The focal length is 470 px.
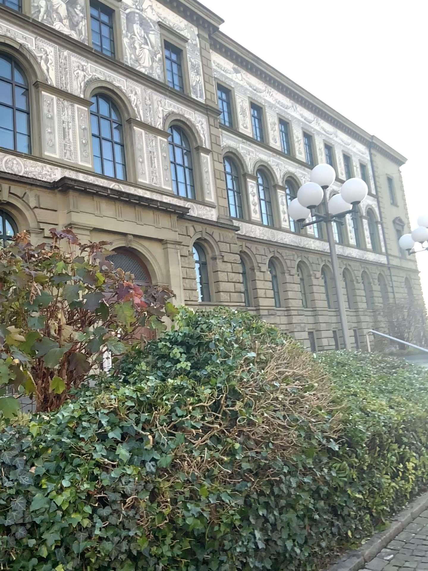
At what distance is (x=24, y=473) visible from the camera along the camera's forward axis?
7.10 ft

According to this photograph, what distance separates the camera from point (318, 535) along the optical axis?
3410 millimetres

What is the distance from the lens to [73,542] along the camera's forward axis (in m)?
2.08

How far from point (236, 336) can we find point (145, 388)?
120cm

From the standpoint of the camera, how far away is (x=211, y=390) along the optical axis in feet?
9.94

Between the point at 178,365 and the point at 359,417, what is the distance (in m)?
2.21

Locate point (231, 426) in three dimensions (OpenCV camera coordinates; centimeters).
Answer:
(13, 99, 319)

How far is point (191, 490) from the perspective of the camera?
2613mm

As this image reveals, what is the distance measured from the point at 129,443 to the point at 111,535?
0.42m

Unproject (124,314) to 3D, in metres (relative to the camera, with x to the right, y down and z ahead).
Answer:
(-0.65, 0.26, 3.47)

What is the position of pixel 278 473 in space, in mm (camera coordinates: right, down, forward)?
(453, 1335, 3270)

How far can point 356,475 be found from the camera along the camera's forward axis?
4098mm

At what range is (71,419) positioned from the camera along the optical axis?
8.07ft

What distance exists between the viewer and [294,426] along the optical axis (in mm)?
3479

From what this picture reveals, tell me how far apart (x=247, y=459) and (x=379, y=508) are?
1727 millimetres

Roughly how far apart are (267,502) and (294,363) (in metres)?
1.24

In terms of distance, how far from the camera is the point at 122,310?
3461 mm
